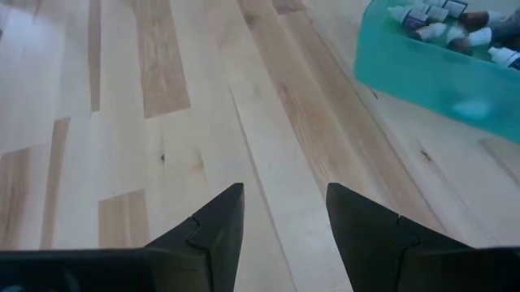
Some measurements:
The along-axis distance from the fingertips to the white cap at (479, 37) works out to 207 millimetres.
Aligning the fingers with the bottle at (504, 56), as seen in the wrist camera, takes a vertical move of 49 millimetres up.
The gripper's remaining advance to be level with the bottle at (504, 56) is 188 millimetres.
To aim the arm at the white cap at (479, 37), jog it 223 millimetres right and 67 millimetres up.
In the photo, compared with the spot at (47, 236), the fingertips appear higher.
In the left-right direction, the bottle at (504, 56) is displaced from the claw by 239 millimetres right.
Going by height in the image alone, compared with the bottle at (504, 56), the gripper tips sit lower.
